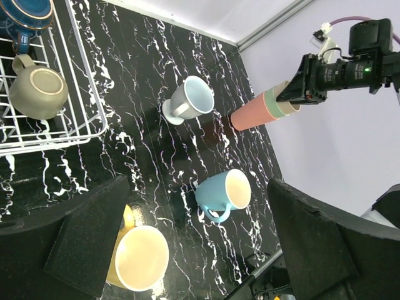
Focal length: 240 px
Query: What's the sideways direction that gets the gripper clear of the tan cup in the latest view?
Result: Right.
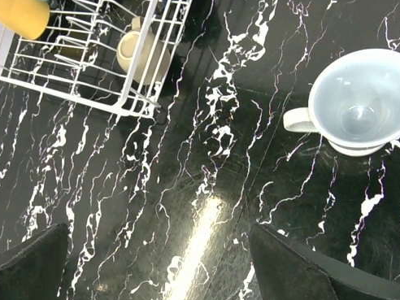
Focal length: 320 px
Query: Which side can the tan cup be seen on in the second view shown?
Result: Left.
